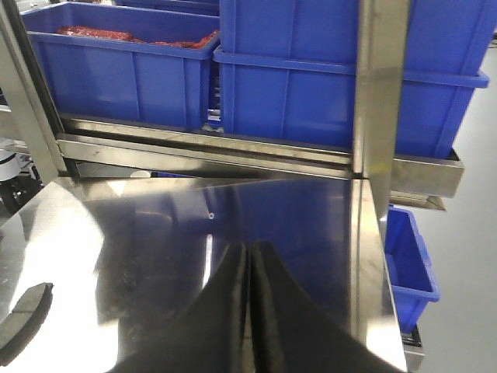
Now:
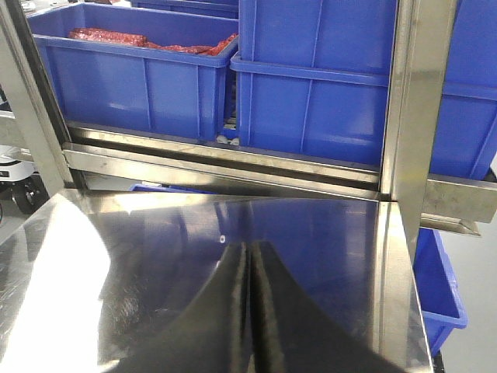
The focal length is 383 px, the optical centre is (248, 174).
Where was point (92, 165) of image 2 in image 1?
[84, 153]
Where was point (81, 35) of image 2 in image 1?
[69, 32]
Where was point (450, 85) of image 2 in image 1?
[412, 72]
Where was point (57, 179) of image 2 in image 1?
[51, 168]
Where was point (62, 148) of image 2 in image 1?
[56, 138]
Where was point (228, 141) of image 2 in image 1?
[214, 130]
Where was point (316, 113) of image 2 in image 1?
[294, 101]
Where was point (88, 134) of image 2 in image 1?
[81, 125]
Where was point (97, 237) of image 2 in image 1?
[92, 218]
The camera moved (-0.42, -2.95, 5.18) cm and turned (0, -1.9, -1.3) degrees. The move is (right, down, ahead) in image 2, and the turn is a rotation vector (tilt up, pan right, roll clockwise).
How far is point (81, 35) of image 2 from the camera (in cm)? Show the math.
Match in image 1: (69, 32)
Lens distortion: small
With the camera's turn undone = (69, 32) rotated by (0, 1.9, 1.3) degrees = (87, 30)
Shift in x = 87 − 81 = 6 px, too small to triangulate
Depth by eye ≈ 93.2 cm
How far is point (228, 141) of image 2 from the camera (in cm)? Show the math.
Match in image 1: (214, 130)
Lens distortion: small
With the camera's turn undone = (214, 130) rotated by (0, 1.9, 1.3) degrees = (228, 129)
Shift in y = 129 − 141 = -12 px
Pixels from centre = 129 − 174 = -45 px
Depth = (focal length × move down − pixels from centre × move ahead) ÷ shift = (383 × (-2.95) − (-45) × 5.18) ÷ (-12) = (-1129.85 − (-233.1)) ÷ (-12) = -896.75 ÷ (-12) = 74.7 cm
